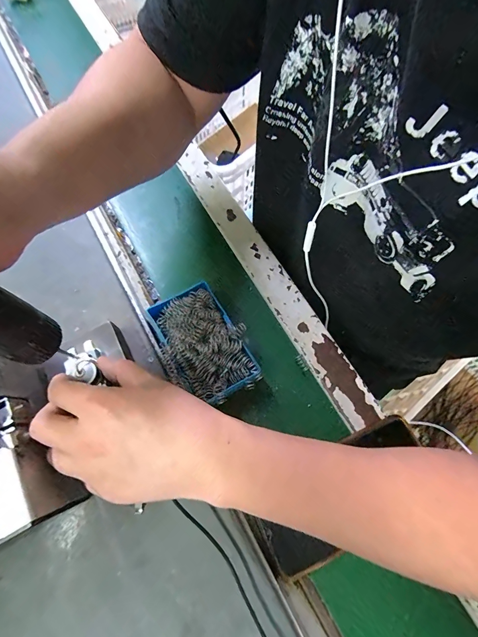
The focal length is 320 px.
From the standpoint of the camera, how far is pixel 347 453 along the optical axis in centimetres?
21.6

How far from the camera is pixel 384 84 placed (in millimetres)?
199

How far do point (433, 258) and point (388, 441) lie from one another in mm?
171

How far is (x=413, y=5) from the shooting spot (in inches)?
6.59

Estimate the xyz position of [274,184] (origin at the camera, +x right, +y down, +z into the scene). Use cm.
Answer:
(3.8, -14.3, 33.6)

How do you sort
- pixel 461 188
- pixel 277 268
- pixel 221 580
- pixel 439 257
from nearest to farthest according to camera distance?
1. pixel 461 188
2. pixel 439 257
3. pixel 221 580
4. pixel 277 268

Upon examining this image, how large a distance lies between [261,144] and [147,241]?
176 mm

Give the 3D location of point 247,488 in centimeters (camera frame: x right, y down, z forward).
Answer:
(0.5, 10.3, 19.1)

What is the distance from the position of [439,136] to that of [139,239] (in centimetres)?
31.8

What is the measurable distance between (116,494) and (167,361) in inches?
4.69

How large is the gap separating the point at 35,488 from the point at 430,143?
32.3 centimetres

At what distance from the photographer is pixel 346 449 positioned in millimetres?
217

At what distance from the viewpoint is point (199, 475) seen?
0.637 ft

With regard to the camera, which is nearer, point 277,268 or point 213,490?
point 213,490

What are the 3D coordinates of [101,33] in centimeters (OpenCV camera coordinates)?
(-21.9, -45.5, 50.5)

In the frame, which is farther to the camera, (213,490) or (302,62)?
(302,62)

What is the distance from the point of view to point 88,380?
25.3 cm

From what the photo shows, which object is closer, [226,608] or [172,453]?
[172,453]

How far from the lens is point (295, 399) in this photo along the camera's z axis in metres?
0.324

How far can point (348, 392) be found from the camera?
0.323 m

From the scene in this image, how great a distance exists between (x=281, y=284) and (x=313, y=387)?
0.119m

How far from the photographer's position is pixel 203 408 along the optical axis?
0.212m

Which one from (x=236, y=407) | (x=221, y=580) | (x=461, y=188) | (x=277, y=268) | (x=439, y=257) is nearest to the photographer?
(x=461, y=188)
